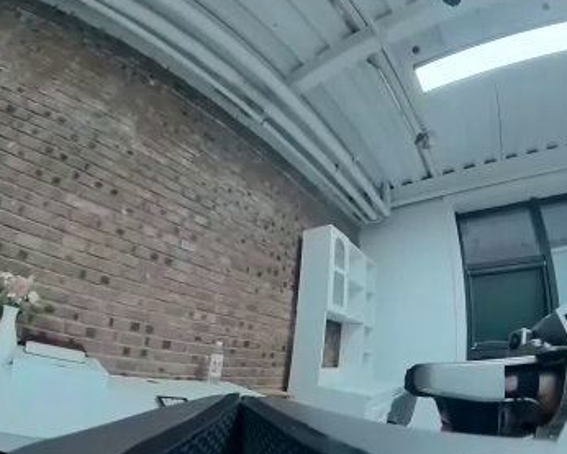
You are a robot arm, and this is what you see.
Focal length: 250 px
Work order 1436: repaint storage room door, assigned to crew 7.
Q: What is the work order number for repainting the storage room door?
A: The work order number is 1436.
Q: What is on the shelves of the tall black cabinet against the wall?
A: The tall cabinet against the wall is white, not black.
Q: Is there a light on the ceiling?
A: Yes, a bright light panel is on the ceiling.
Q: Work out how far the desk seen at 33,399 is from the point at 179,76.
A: Around 187 centimeters.
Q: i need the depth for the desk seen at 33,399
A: Maybe 35 centimeters.
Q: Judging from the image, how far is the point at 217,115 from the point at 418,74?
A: Estimated: 135 centimeters.
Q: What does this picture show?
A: It shows a tilted view of a room with a brick wall, a white shelving unit, a vase of flowers, a window and exposed pipes along the ceiling.
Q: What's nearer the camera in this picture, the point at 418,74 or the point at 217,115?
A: The point at 418,74 sits closer.
